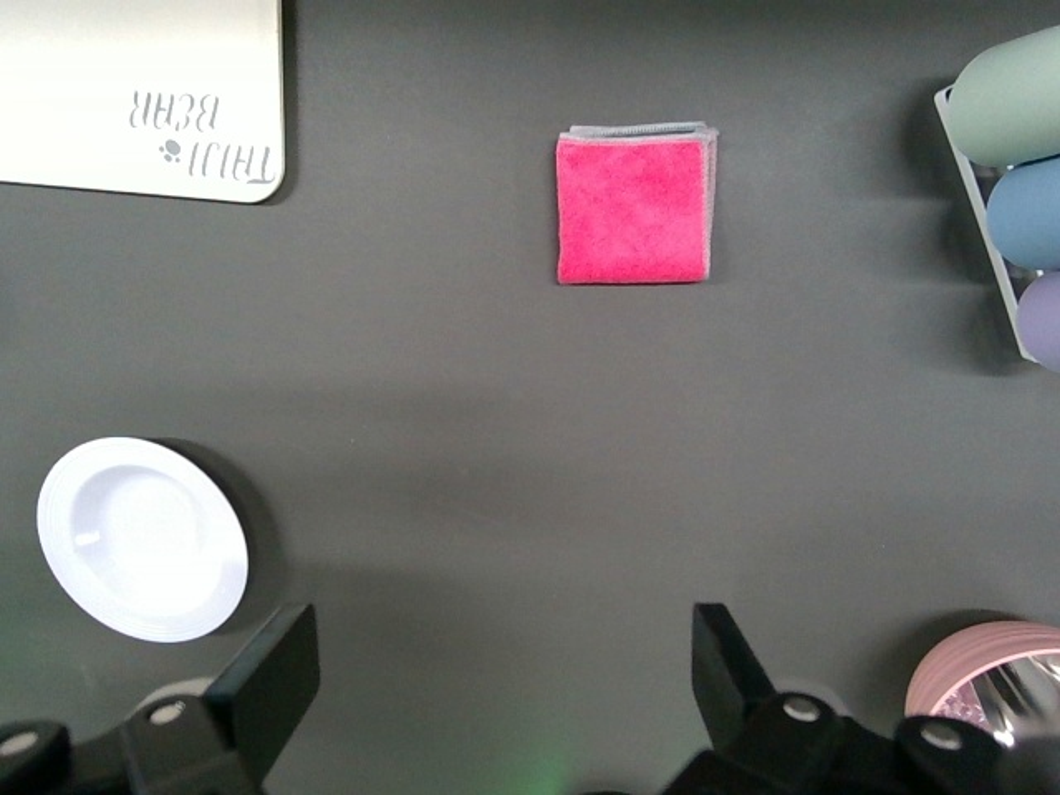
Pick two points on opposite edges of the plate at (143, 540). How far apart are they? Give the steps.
Actual size ≈ 22.2 cm
Edges: (61, 458), (225, 622)
Apparent size = √((225 - 61)² + (622 - 458)²) = 232 px
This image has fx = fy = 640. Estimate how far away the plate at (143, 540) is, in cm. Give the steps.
Distance = focal length · actual size / apparent size = 640 · 22.2 / 232 = 61.2 cm
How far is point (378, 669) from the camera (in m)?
0.66
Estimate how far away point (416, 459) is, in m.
0.60
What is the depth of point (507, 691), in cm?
64.9
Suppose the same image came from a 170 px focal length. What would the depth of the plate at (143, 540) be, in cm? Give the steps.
Distance = focal length · actual size / apparent size = 170 · 22.2 / 232 = 16.3 cm
